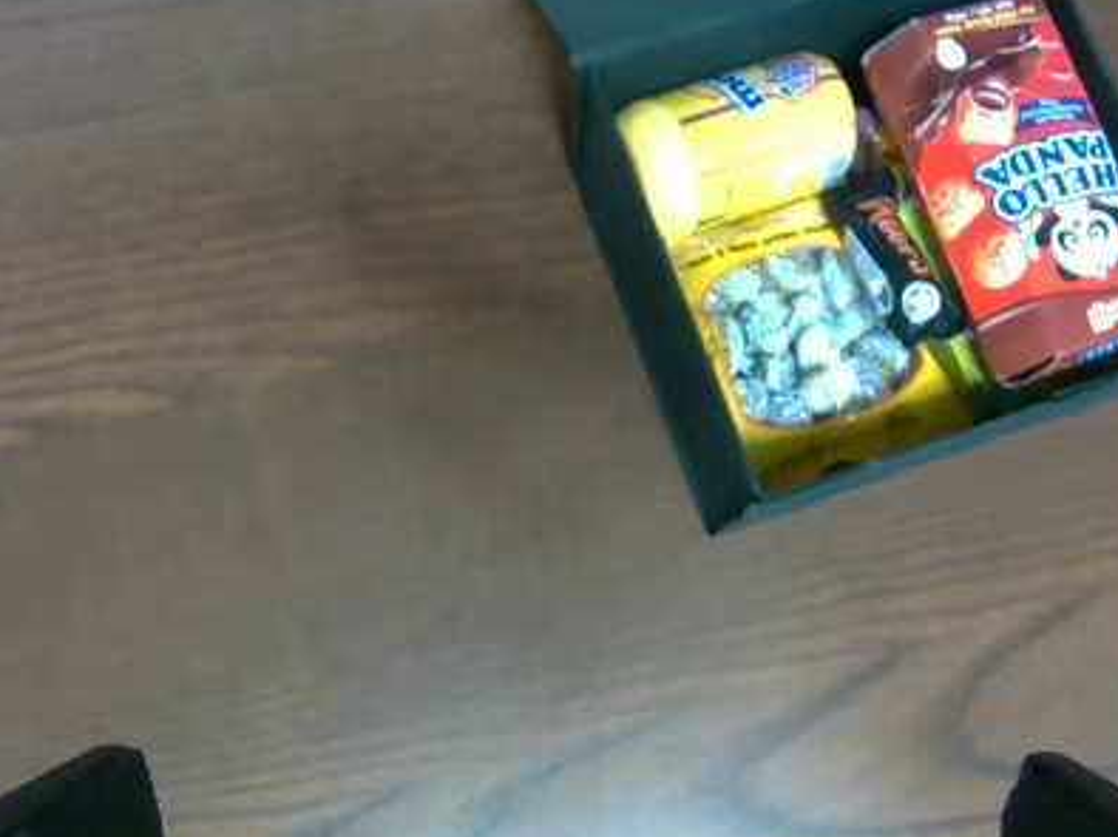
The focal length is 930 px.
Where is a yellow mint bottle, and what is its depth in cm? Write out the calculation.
Position in the image: (739, 137)
Edges: (641, 178), (849, 102)
Apparent span = √((849 - 641)² + (178 - 102)²) = 221 px
Physical span ≈ 8.9 cm
Depth = focal length · physical span / apparent span = 930 · 8.9 / 221 = 37.5 cm
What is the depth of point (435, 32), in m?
0.436
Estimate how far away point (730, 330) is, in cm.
37.8
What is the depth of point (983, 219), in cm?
34.2
